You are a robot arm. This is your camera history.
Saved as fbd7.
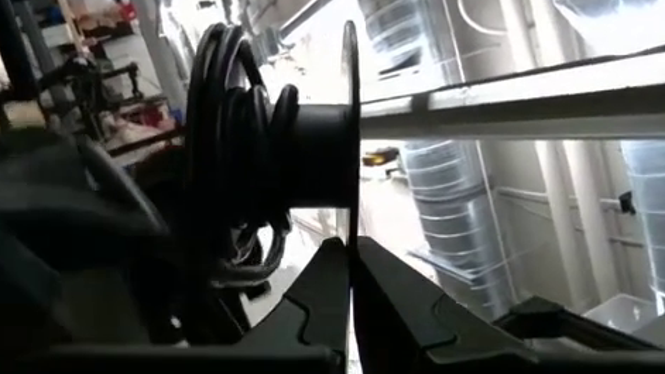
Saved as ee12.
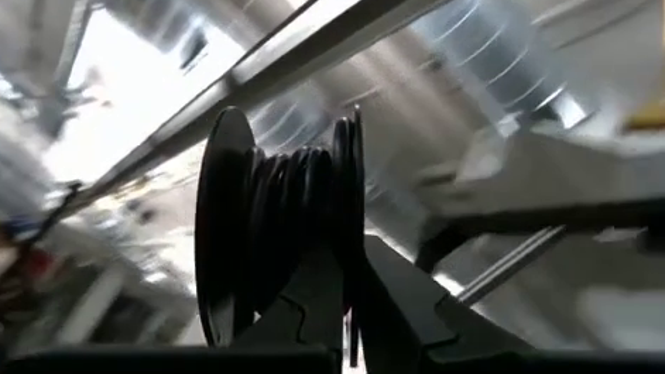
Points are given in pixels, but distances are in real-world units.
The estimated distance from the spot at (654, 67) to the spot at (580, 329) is 7.2 ft.
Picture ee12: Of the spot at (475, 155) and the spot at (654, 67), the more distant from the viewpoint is the spot at (475, 155).
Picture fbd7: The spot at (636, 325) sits 6.4 ft from the camera.
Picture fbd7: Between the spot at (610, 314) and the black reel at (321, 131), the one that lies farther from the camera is the spot at (610, 314).
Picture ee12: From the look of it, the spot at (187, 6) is 8.0 ft from the camera.
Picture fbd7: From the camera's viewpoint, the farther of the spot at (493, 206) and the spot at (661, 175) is the spot at (493, 206).
